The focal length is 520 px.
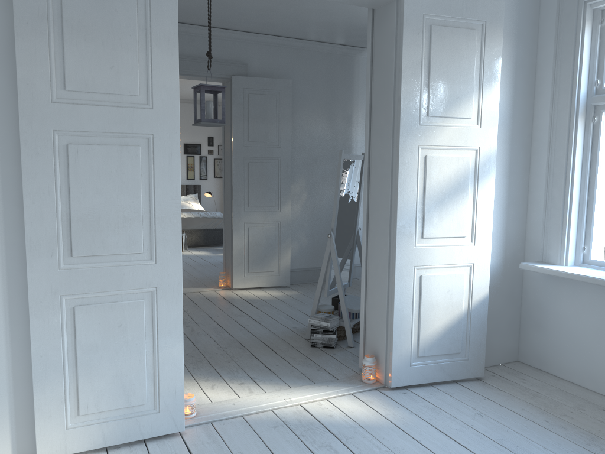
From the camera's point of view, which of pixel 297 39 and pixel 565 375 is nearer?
pixel 565 375

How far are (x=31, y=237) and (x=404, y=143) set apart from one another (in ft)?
6.56

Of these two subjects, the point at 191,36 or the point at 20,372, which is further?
the point at 191,36

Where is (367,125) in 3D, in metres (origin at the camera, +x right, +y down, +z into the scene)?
(0.41, -0.71, 3.32)

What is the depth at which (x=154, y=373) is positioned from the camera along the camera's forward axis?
2.54 meters

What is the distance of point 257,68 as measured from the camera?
5.80 m

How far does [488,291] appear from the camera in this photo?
10.9 feet

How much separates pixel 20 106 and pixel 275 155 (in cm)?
381

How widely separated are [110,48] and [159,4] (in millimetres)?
307

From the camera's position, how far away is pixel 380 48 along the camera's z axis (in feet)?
10.4

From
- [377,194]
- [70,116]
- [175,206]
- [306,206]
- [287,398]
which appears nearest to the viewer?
[70,116]

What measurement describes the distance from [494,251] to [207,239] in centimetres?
646

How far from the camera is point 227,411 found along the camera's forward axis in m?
2.88

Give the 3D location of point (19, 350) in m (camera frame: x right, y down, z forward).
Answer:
(-1.26, 0.51, 2.33)

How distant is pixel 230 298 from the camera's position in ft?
18.1

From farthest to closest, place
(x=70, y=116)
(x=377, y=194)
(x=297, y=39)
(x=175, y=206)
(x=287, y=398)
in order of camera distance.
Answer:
(x=297, y=39), (x=377, y=194), (x=287, y=398), (x=175, y=206), (x=70, y=116)

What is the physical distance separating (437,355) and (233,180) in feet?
10.6

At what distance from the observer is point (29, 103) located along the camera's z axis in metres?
2.18

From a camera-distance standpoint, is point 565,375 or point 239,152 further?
point 239,152

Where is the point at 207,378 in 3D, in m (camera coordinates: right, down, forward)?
(-0.61, 0.91, 3.37)

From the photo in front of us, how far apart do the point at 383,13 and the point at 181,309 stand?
2072mm

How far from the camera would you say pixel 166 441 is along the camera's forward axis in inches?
102

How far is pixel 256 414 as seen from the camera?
9.47ft
